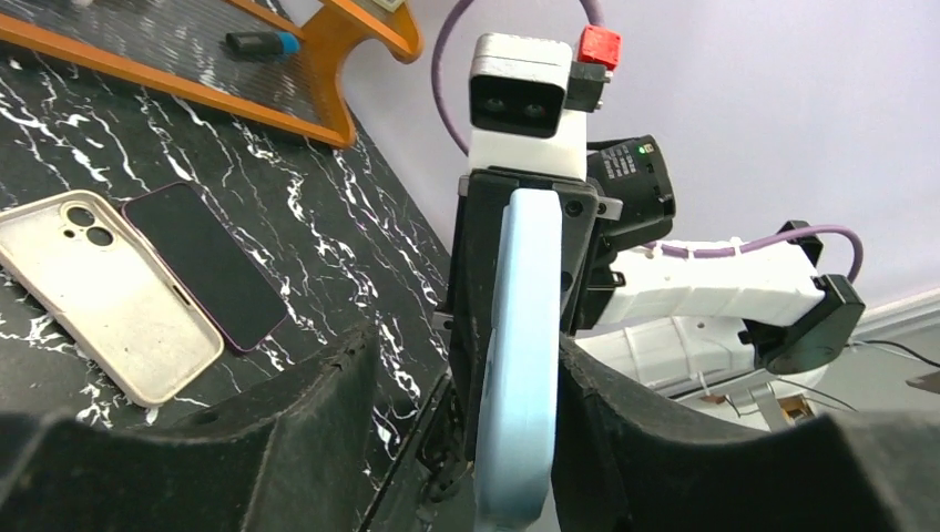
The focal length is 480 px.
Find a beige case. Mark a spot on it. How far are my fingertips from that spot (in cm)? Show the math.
Where the fingertips would meet: at (453, 327), depth ≈ 14.9 cm
Beige case: at (105, 288), depth ≈ 32.3 cm
Ahead = object depth - fingertip depth = 32.3 - 14.9 = 17.4 cm
Right of the fingertips ≈ -24.0 cm
Down from the fingertips ≈ -0.5 cm
Straight-line distance = √(ahead² + right² + down²) = √(17.4² + (-24.0)² + (-0.5)²) = 29.6 cm
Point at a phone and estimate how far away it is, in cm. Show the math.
Pixel: (171, 216)
Edges: (151, 193), (269, 334)
Size in the image = √((269 - 151)² + (334 - 193)²) = 184 px
Actual size ≈ 14.7 cm
Depth = focal length · actual size / size in the image = 480 · 14.7 / 184 = 38.3 cm
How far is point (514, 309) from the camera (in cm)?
9.2
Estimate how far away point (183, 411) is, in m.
0.33
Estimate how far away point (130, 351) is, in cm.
31.9
